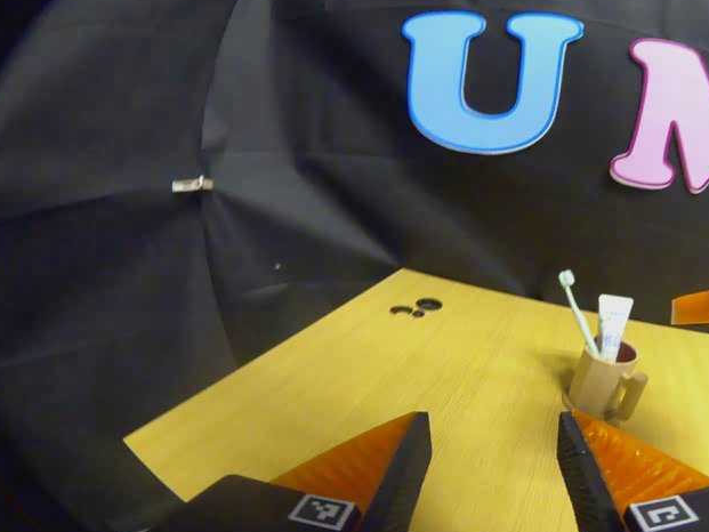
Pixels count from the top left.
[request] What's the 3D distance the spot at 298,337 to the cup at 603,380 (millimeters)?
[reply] roughly 467 mm
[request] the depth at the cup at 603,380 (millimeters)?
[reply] roughly 363 mm
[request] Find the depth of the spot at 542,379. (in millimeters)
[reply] roughly 473 mm
